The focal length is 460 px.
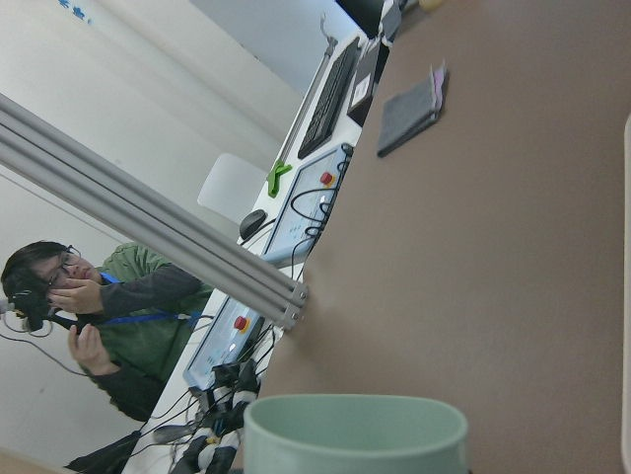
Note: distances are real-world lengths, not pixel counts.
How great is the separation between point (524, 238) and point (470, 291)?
69mm

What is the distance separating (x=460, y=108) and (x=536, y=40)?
0.117 meters

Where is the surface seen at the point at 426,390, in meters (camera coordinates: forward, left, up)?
(0.412, -0.099, -0.135)

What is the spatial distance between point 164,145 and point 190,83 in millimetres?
398

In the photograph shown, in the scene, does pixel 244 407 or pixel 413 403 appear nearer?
pixel 413 403

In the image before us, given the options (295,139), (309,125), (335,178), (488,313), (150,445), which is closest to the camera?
(488,313)

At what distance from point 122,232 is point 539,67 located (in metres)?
0.533

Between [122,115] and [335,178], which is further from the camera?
[122,115]

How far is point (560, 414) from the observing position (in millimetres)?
312

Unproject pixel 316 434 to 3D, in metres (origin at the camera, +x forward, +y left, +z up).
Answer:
(0.185, 0.000, -0.078)

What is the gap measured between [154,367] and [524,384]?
1.308m

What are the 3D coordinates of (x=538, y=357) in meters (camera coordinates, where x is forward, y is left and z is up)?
(0.346, -0.168, -0.089)

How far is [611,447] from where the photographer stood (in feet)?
0.912

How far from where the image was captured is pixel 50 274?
1.276 m

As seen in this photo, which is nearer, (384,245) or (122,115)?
(384,245)

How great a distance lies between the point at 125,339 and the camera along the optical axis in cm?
141.5

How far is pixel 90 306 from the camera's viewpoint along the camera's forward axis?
130.3cm

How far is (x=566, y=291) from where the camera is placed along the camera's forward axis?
14.07 inches

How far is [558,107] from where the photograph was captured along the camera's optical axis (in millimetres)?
477

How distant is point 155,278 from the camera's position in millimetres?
1413

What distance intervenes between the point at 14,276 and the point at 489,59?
1.273 m

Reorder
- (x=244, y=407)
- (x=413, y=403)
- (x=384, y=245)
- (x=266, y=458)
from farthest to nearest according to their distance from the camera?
(x=244, y=407) → (x=384, y=245) → (x=413, y=403) → (x=266, y=458)

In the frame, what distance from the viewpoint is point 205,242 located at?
601 mm
